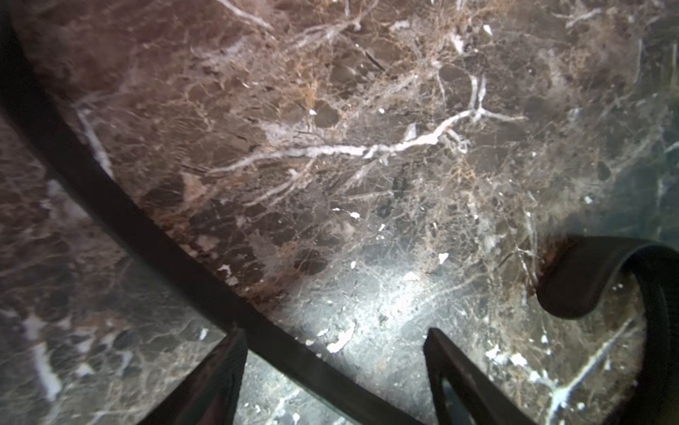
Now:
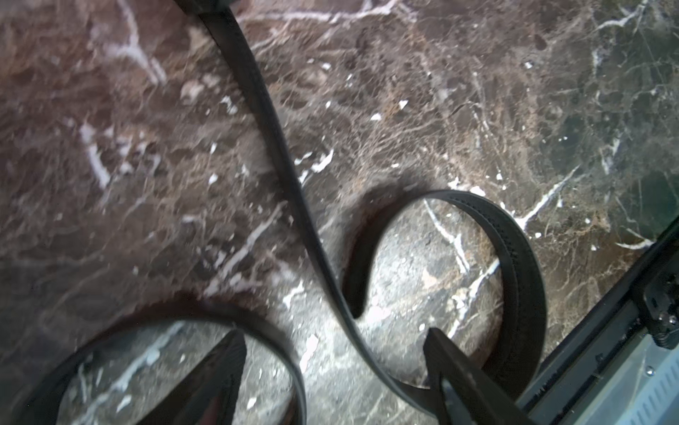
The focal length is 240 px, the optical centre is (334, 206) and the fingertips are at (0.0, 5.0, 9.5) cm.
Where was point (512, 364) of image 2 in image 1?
out of view
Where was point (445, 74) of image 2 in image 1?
[494, 217]
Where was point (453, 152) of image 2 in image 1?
[496, 313]
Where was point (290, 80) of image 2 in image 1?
[309, 236]
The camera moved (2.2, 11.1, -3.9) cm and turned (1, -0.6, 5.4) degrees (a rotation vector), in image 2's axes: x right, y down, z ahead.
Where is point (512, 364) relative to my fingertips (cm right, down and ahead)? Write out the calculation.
Match in image 1: out of view, so can't triangulate
Depth: about 20.4 cm
Right of the camera: about 15.3 cm
Down from the camera: about 12.6 cm
Offset = (right, down, depth) - fingertips = (15.3, 12.6, 20.4) - (0.0, 5.0, 9.5) = (15.3, 7.6, 10.9) cm
Between the fingers? no
